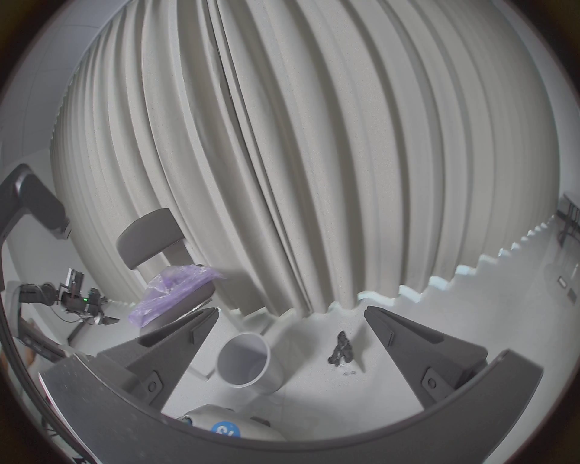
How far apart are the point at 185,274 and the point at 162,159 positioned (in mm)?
525

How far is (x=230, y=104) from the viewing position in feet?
1.320

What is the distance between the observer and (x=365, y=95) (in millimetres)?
384

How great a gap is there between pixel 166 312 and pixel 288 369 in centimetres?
58.0

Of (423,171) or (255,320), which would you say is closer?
(423,171)

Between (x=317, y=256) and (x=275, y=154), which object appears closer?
(x=275, y=154)

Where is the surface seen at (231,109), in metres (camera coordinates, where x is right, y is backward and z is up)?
(-0.192, -0.412, 0.401)

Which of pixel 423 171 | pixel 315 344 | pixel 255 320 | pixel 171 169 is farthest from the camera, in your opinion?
pixel 255 320

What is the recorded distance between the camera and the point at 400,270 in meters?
0.640

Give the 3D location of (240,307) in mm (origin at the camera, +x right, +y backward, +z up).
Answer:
(-311, -890, -470)

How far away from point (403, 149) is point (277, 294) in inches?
35.07

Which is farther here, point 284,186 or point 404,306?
point 404,306

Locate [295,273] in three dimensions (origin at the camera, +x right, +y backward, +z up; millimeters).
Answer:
(25, -695, -188)

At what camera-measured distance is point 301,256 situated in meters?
0.639

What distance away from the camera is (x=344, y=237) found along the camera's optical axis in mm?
600

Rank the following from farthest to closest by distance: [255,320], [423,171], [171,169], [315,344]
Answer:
[255,320] → [315,344] → [171,169] → [423,171]

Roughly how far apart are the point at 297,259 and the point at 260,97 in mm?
624

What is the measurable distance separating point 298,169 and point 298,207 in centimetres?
14.1

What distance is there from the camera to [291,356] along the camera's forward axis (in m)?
0.631

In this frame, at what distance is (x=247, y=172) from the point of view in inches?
19.37

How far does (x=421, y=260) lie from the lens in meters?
0.605

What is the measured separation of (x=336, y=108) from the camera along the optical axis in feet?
1.497

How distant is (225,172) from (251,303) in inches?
30.28
